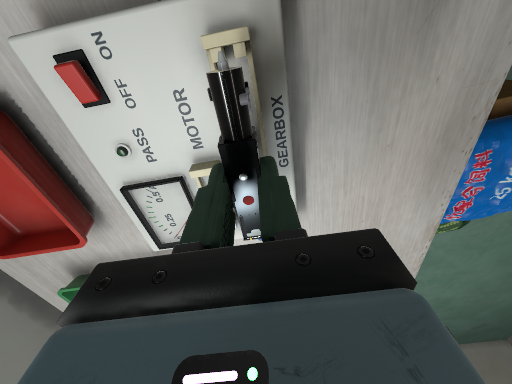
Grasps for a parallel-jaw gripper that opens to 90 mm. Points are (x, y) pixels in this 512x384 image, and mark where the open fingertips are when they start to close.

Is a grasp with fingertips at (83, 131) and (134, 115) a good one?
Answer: No

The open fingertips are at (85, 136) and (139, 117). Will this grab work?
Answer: No

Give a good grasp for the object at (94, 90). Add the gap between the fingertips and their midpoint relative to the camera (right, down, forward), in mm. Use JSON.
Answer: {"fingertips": [[59, 88], [105, 76]], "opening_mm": 40, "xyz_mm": [-136, -86, 163]}

